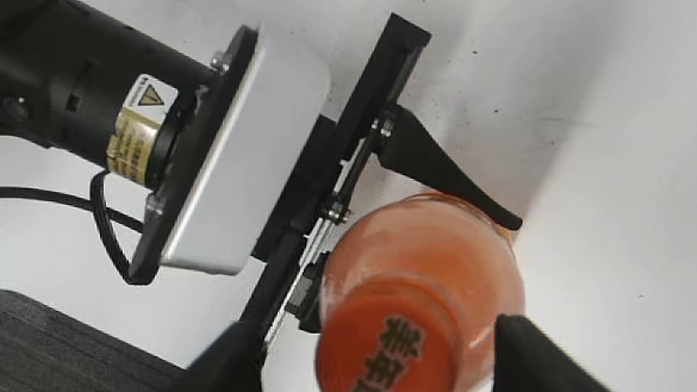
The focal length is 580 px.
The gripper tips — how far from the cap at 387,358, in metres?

0.010

